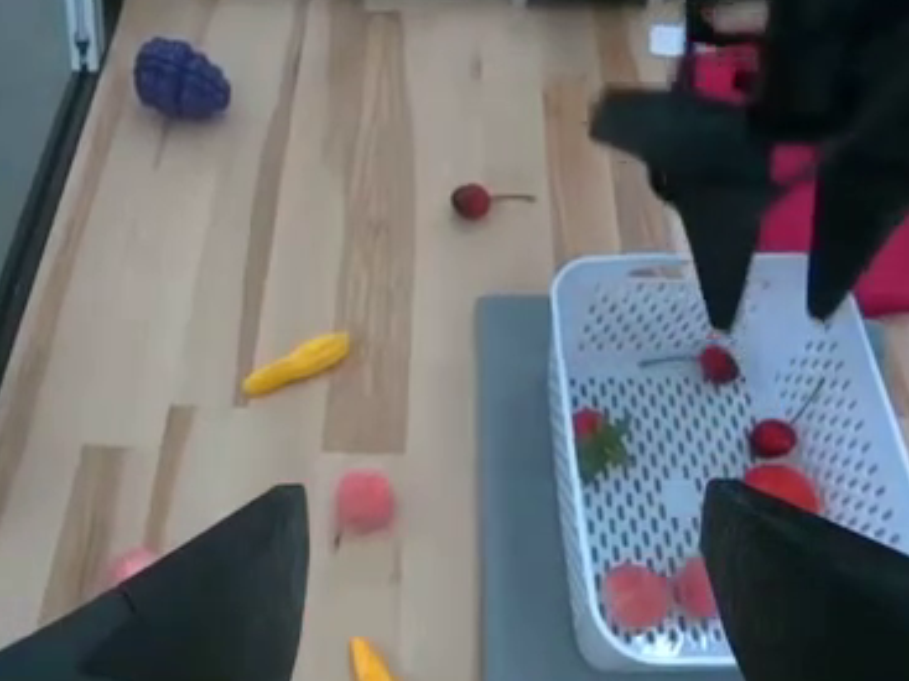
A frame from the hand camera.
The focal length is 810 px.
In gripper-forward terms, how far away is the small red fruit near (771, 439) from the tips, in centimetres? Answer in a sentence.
Along the gripper's pointing direction, the small red fruit near (771, 439) lies ahead of the fingertips by 29.0 centimetres.
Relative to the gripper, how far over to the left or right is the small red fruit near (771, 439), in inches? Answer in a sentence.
Taken left-right from the claw, the small red fruit near (771, 439) is located 6.7 inches right.
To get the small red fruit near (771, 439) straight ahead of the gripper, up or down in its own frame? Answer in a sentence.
In the gripper's frame, pointing straight at the small red fruit near (771, 439) requires the gripper to move down.
